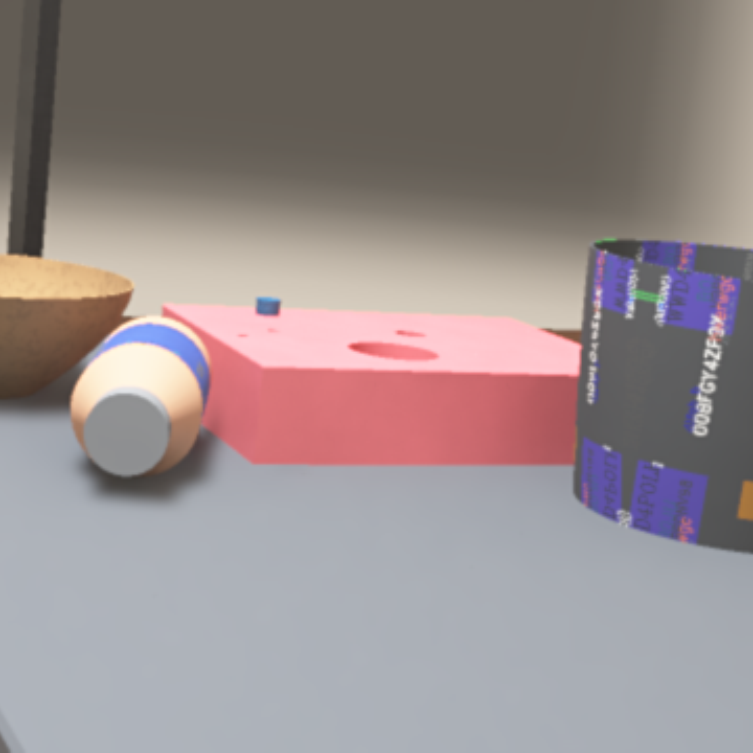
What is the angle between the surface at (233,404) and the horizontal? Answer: Approximately 90°.
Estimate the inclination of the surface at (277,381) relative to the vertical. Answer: Approximately 0°.
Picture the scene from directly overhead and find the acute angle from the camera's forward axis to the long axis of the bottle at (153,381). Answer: Approximately 4°.
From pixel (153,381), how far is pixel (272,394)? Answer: Approximately 7.0 cm.
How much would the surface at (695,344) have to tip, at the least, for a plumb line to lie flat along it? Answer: Approximately 3°.
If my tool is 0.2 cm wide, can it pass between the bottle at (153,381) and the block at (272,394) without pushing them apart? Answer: Yes.
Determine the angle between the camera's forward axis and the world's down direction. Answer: Approximately 79°.
